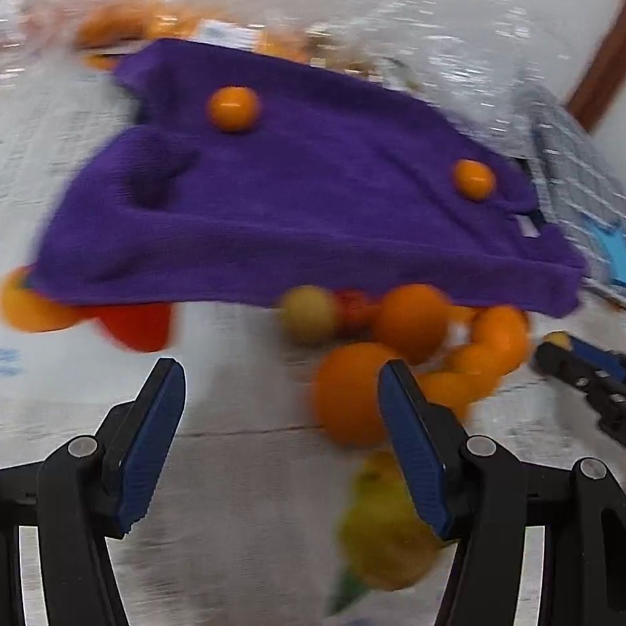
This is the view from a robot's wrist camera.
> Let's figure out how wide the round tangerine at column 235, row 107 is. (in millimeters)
I'd say 36 millimeters.
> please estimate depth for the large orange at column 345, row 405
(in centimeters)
That's 14.3 centimeters.
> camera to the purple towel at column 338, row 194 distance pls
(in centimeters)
About 26.2 centimeters.
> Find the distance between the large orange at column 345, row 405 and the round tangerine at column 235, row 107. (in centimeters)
I'd say 19.8 centimeters.
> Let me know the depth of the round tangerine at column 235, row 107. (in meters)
Roughly 0.253 meters from the viewpoint.
